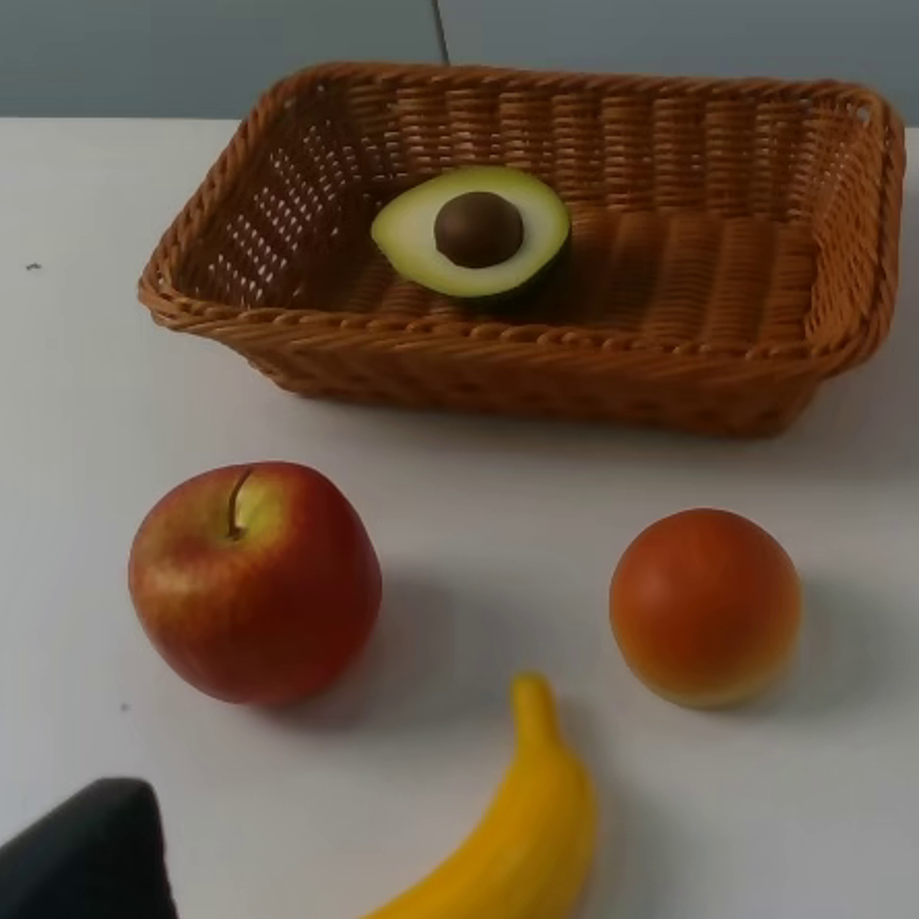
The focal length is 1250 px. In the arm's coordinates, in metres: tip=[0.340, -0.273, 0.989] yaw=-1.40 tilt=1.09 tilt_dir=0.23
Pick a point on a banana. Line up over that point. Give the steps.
Banana: at (451, 880)
Going straight down, the gripper lands: below the picture
Offset right in the picture ~ -0.067 m
Offset up in the picture ~ 0.090 m
Picture right, in the arm's axes = (cos(yaw), sin(yaw)) = (cos(-1.40), sin(-1.40)) = (0.170, -0.985)
Picture up, in the arm's axes = (-sin(yaw), cos(yaw)) = (0.985, 0.170)
Move = offset right * picture right + offset up * picture up = -0.067 * (0.170, -0.985) + 0.090 * (0.985, 0.170) = (0.077, 0.081) m
Goal = tip + move = (0.340, -0.273) + (0.077, 0.081) = (0.417, -0.192) m
Distance to move = sqrt(0.077**2 + 0.081**2) = 0.112 m
Already lined up (within 0.02 m)? 0.112 >= 0.02, so no
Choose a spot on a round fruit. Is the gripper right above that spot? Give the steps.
Round fruit: at (707, 606)
Going straight down, the gripper lands: below the picture
Offset right in the picture ~ 0.011 m
Offset up in the picture ~ 0.173 m
Picture right, in the arm's axes = (cos(yaw), sin(yaw)) = (cos(-1.40), sin(-1.40)) = (0.170, -0.985)
Picture up, in the arm's axes = (-sin(yaw), cos(yaw)) = (0.985, 0.170)
Move = offset right * picture right + offset up * picture up = 0.011 * (0.170, -0.985) + 0.173 * (0.985, 0.170) = (0.172, 0.019) m
Goal = tip + move = (0.340, -0.273) + (0.172, 0.019) = (0.512, -0.254) m
Distance to move = sqrt(0.172**2 + 0.019**2) = 0.173 m
Lined up (within 0.02 m)? 0.173 >= 0.02, so no
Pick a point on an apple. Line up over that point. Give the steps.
Apple: at (255, 581)
Going straight down, the gripper lands: below the picture
Offset right in the picture ~ -0.129 m
Offset up in the picture ~ 0.176 m
Picture right, in the arm's axes = (cos(yaw), sin(yaw)) = (cos(-1.40), sin(-1.40)) = (0.170, -0.985)
Picture up, in the arm's axes = (-sin(yaw), cos(yaw)) = (0.985, 0.170)
Move = offset right * picture right + offset up * picture up = -0.129 * (0.170, -0.985) + 0.176 * (0.985, 0.170) = (0.151, 0.157) m
Goal = tip + move = (0.340, -0.273) + (0.151, 0.157) = (0.491, -0.116) m
Distance to move = sqrt(0.151**2 + 0.157**2) = 0.218 m
Already lined up (within 0.02 m)? 0.218 >= 0.02, so no
